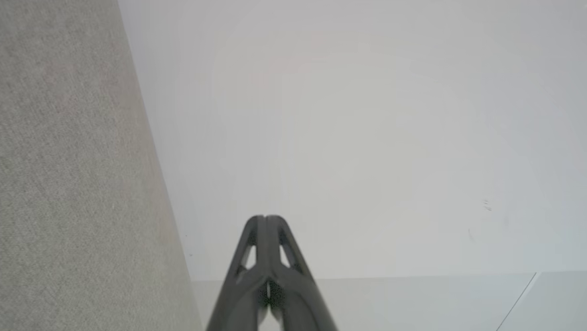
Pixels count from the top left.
Measure pixel <50, 86> to pixel <3, 165>, straight line. Answer in centimetres. Return JSON. Answer: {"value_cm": 6.6}
Give me the range from the camera to pixel <8, 164>. Answer in centimetres. Return JSON. Answer: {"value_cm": 15.9}
Is pixel <4, 200> set back farther from the camera than pixel <143, 192>? Return JSON. Answer: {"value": false}
Where along the depth axis is pixel <3, 165>, counting from the camera, in centimetres? Return JSON. Answer: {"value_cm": 15.7}
Is pixel <33, 78> nearer to the camera than pixel <79, 191>, or the other way round? Return JSON. Answer: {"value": "pixel <33, 78>"}
